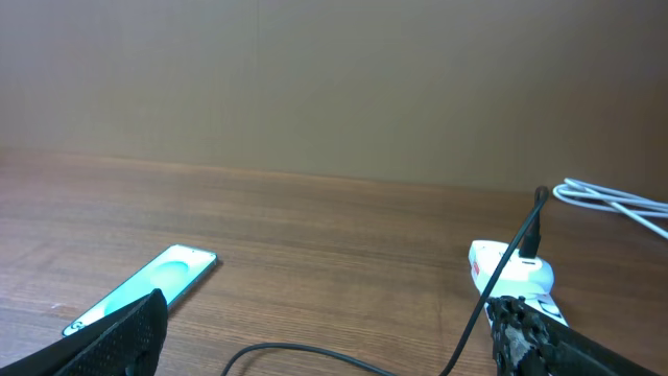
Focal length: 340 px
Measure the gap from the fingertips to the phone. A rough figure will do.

Approximately 33 cm

